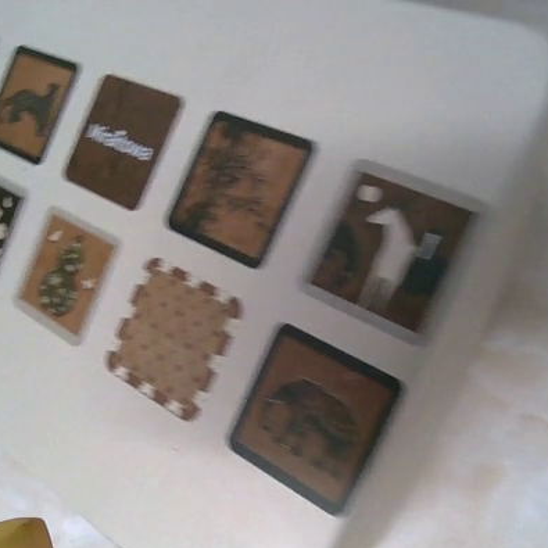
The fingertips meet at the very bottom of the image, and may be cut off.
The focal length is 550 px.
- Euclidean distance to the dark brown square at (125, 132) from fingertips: 14.7 cm
